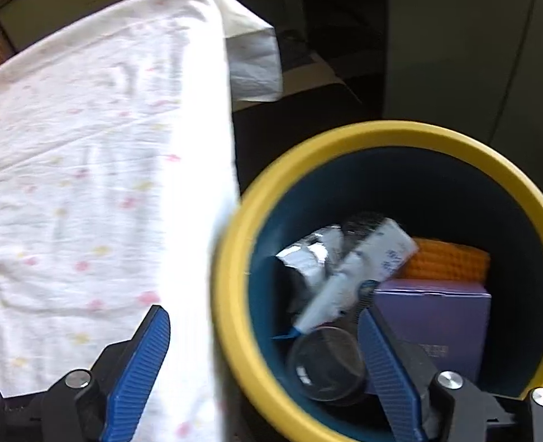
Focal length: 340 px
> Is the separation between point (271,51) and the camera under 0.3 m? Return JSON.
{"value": false}
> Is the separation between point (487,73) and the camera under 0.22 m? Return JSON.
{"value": false}
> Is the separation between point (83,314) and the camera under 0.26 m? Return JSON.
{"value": true}
